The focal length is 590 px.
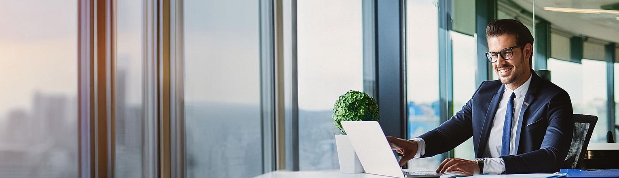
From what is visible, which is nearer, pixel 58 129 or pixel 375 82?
pixel 58 129

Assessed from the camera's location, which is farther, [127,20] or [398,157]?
[398,157]

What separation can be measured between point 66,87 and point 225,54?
3.22 ft

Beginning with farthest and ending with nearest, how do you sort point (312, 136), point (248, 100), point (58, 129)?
1. point (312, 136)
2. point (248, 100)
3. point (58, 129)

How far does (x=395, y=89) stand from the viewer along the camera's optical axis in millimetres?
3546

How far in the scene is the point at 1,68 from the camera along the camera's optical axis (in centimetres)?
122

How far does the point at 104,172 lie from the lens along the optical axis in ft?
5.01

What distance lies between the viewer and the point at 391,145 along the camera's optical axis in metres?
2.30

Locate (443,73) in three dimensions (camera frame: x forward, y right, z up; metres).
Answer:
(3.71, 0.85, 0.10)

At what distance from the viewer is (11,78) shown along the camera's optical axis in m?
1.24

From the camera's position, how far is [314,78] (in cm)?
331

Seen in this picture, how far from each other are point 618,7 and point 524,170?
2105 mm

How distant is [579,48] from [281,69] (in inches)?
77.7

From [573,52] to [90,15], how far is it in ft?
10.2

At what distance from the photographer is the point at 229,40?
7.75ft

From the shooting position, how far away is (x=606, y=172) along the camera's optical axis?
1.81m

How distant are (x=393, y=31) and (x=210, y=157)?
5.78 feet

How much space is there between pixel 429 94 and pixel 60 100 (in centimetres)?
265

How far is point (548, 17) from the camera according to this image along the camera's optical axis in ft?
12.1

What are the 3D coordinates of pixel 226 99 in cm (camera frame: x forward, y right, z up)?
(234, -33, -4)

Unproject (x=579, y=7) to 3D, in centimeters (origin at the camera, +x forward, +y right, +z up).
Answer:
(368, 172, 52)

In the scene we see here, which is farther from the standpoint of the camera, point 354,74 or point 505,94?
point 354,74

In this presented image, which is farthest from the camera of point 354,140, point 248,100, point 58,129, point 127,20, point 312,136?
point 312,136
